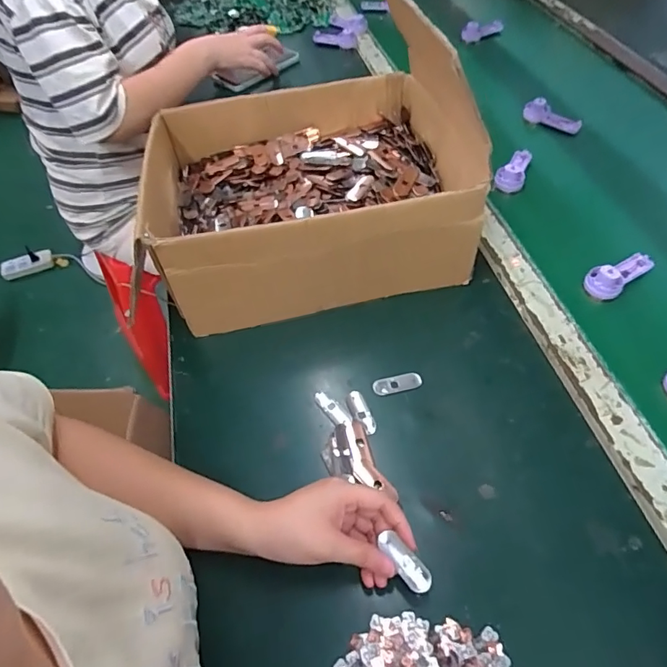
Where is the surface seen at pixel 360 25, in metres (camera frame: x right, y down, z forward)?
(0.054, -0.622, 0.978)

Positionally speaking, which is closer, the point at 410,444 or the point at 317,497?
the point at 317,497

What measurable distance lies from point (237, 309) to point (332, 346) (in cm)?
11.4

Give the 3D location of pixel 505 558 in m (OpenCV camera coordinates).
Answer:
(0.143, 0.187, 0.404)

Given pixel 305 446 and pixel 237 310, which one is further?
pixel 237 310

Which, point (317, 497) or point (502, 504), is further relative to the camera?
point (502, 504)

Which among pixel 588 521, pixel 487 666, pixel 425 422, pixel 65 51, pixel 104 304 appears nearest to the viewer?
pixel 487 666

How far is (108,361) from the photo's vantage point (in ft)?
4.591

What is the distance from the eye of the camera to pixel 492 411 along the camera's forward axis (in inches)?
19.24

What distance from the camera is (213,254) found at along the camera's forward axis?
1.586ft

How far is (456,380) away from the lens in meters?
0.509

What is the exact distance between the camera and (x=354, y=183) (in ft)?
2.033

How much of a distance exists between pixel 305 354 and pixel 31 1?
60.0cm

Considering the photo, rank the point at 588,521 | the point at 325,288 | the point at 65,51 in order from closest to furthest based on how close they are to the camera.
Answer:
1. the point at 588,521
2. the point at 325,288
3. the point at 65,51

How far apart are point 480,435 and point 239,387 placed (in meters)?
0.251

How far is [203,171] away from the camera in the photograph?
665 millimetres

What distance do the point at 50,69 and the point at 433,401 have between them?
70.0 cm

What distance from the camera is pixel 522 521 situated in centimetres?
42.0

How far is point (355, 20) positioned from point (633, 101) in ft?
1.819

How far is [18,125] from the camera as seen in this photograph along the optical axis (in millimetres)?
1948

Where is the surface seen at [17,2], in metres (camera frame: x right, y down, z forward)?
(-0.420, -0.441, 0.646)

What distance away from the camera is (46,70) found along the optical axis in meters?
0.695

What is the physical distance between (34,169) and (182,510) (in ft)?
6.217
